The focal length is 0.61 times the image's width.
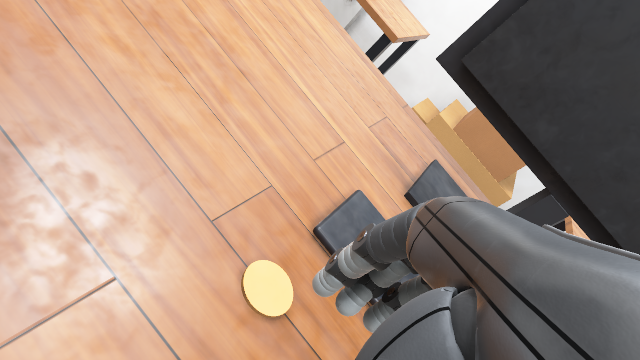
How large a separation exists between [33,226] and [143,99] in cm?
24.3

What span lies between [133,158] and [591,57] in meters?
0.781

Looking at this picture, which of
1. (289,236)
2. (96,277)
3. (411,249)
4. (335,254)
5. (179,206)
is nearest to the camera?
(411,249)

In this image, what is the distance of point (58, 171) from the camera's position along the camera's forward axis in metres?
0.431

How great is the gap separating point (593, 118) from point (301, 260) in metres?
0.611

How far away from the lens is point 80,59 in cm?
53.6

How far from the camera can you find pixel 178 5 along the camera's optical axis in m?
0.756

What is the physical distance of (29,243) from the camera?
376 mm

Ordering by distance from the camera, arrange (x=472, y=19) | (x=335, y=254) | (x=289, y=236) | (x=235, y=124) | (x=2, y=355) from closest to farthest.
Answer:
(x=335, y=254) < (x=2, y=355) < (x=289, y=236) < (x=235, y=124) < (x=472, y=19)

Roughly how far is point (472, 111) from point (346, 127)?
6.634 feet

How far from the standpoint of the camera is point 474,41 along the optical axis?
2.686 feet

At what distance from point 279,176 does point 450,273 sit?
587 millimetres

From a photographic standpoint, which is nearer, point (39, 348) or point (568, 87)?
point (39, 348)

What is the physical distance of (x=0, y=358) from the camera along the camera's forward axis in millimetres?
318

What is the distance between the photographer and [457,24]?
2994mm

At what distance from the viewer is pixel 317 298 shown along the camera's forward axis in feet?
1.853

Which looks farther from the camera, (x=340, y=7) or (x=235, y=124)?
(x=340, y=7)

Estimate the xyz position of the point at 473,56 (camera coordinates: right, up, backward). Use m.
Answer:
(0.312, 0.251, -0.809)

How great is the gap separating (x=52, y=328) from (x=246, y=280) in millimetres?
207

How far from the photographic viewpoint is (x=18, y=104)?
0.445 meters

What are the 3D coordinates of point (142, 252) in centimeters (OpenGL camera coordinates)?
(-19.6, -8.0, -44.0)

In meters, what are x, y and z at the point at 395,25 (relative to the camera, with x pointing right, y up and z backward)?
(0.421, 0.862, -2.220)

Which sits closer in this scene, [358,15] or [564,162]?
[564,162]
